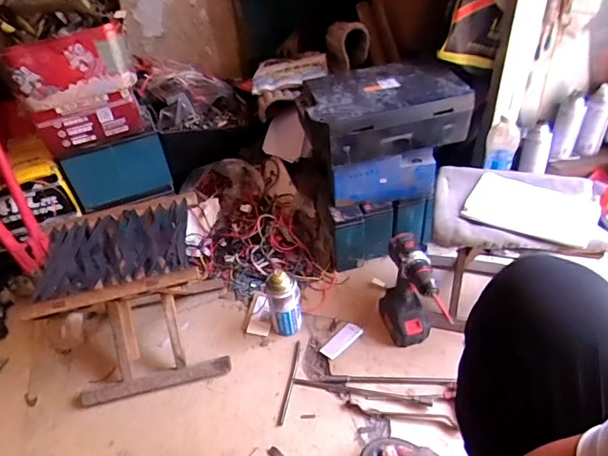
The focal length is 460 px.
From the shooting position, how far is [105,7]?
110.9cm

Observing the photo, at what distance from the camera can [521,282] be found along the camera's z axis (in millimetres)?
445

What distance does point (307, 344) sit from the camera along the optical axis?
1.03m

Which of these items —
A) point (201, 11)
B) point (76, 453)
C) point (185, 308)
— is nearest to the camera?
point (76, 453)

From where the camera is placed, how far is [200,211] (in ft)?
4.18

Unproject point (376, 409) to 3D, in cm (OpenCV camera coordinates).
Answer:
(14.0, 35.3, 90.1)

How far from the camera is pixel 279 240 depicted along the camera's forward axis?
1.19m

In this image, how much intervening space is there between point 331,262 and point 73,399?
64.1cm

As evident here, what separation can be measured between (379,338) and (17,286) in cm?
91.9

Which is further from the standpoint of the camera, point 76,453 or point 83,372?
point 83,372

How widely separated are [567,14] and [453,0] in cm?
25.3

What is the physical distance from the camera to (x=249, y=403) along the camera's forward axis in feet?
3.03

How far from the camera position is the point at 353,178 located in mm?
1061

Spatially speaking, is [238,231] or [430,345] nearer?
[430,345]

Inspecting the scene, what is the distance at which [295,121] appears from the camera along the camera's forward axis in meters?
1.20

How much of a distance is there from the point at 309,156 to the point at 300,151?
0.03 m

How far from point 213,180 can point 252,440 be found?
0.72 m

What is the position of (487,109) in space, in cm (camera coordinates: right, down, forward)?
(45.5, -29.5, 114.6)

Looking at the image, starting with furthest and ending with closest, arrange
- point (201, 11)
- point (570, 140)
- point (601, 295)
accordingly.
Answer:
point (201, 11) → point (570, 140) → point (601, 295)

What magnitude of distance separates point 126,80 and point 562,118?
1.05m

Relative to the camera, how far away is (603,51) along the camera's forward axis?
115.4cm

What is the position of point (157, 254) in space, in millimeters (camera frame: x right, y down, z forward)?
(-268, 49, 849)

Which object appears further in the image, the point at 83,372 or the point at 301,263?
the point at 301,263
